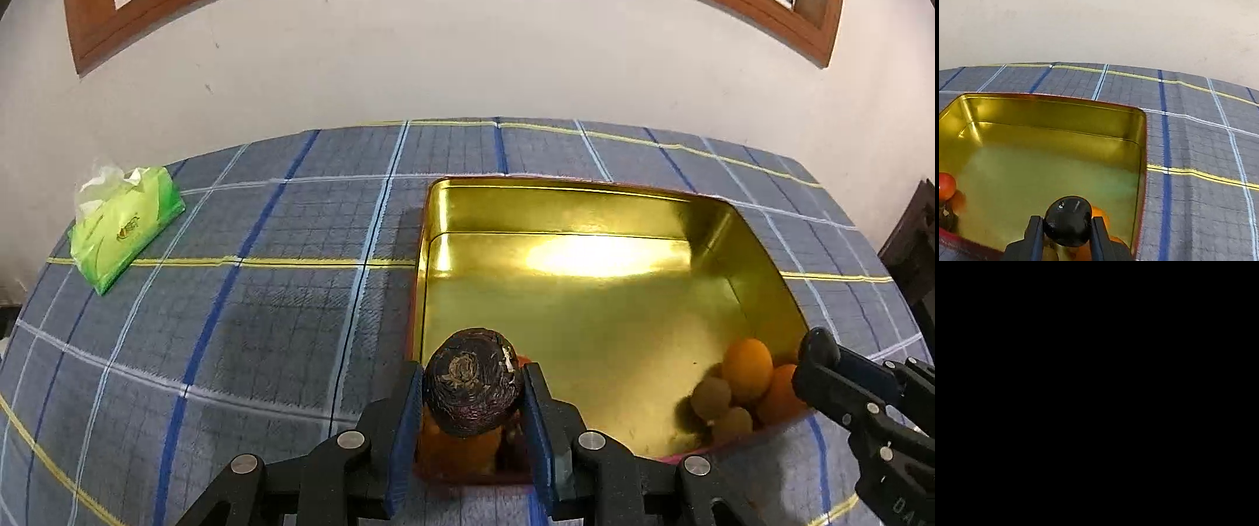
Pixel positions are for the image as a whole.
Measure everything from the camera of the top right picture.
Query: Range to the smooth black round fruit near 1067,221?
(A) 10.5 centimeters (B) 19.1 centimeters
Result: A
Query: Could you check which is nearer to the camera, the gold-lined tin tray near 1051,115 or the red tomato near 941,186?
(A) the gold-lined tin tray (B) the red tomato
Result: B
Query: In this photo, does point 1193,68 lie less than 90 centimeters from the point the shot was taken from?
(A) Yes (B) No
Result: A
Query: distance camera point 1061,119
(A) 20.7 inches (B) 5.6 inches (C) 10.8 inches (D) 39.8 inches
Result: C
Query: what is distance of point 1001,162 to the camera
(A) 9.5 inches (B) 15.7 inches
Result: A
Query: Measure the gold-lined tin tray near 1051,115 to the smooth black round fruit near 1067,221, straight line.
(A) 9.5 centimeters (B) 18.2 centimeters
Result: B
